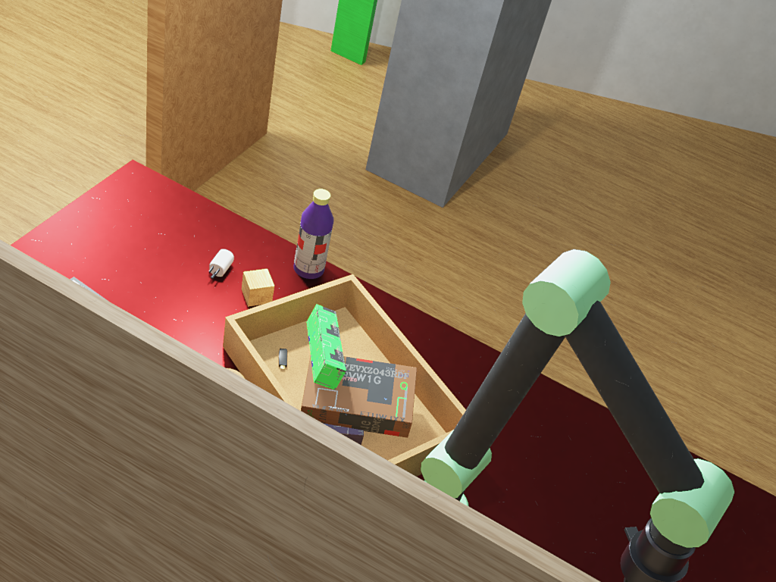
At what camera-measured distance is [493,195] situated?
3329 mm

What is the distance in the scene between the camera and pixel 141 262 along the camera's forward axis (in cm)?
177.0

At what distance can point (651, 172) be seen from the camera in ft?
11.867

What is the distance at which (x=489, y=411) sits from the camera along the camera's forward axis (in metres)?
1.256

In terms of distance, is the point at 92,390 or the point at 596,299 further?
the point at 596,299

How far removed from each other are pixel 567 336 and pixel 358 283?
675 millimetres

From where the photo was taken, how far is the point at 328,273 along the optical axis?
1.842 m

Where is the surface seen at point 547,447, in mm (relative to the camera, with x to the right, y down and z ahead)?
(275, 269, 1639)

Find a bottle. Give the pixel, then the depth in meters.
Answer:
(314, 236), 1.747 meters

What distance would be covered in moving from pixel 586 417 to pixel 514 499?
241 millimetres

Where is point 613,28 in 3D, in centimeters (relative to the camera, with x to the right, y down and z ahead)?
(88.5, -103.0, 373.8)

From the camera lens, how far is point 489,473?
157.8 cm

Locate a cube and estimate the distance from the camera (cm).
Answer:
(258, 287), 171.7 cm

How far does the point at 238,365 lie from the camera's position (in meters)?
1.629

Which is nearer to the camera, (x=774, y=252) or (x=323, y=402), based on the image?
(x=323, y=402)

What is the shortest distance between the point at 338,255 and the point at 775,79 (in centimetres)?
203.4

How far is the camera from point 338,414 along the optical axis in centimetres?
152.4

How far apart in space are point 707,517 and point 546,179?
2.450 metres

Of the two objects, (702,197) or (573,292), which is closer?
(573,292)
